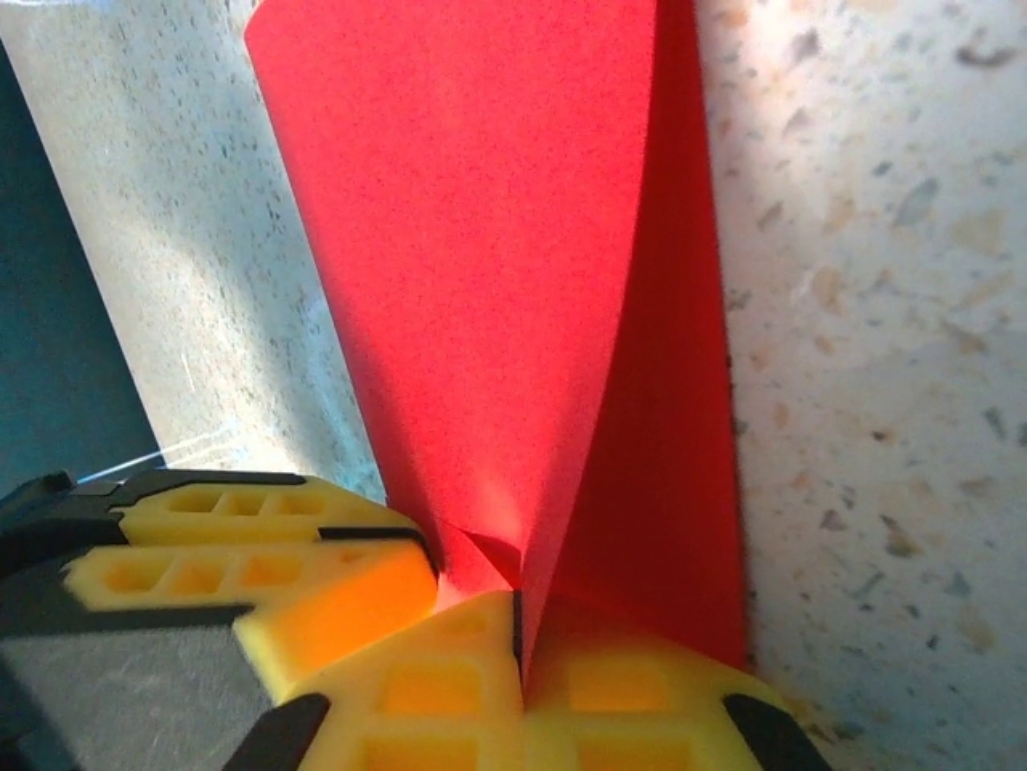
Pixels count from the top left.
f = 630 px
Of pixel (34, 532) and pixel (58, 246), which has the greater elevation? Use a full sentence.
Of pixel (34, 532) and pixel (58, 246), pixel (34, 532) is higher.
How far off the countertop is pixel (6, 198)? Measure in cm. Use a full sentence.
Measured up from the countertop, pixel (6, 198) is at 3.8 cm.
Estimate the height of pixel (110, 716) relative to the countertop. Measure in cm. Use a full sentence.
Relative to the countertop, the height of pixel (110, 716) is 6.3 cm.
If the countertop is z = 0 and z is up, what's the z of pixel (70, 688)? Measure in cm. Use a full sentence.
Pixel (70, 688) is 6.5 cm above the countertop.
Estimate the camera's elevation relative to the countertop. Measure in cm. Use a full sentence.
The lens's height over the countertop is 5.0 cm.
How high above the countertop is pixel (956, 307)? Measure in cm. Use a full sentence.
Relative to the countertop, the height of pixel (956, 307) is 0.0 cm.
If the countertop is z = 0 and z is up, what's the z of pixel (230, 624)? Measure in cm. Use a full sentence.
Relative to the countertop, the height of pixel (230, 624) is 4.3 cm.
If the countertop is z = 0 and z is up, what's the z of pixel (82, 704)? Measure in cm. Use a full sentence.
Measured up from the countertop, pixel (82, 704) is at 6.5 cm.
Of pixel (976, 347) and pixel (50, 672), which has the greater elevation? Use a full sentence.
Of pixel (976, 347) and pixel (50, 672), pixel (50, 672) is higher.
